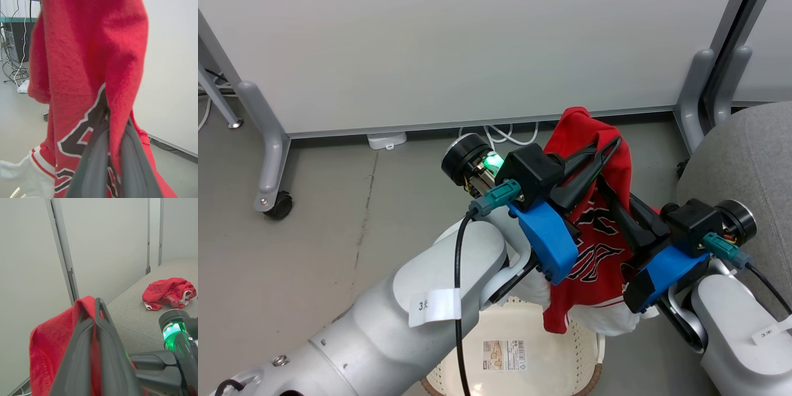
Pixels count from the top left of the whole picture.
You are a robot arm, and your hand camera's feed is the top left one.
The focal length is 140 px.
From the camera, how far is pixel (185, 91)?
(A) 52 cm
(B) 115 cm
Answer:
A
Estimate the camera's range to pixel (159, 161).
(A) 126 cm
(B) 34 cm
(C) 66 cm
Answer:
C
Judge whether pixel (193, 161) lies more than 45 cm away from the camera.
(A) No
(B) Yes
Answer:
B
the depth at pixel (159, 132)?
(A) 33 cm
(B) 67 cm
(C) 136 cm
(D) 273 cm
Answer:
B
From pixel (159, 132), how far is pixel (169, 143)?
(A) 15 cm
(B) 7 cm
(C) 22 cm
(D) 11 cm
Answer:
B
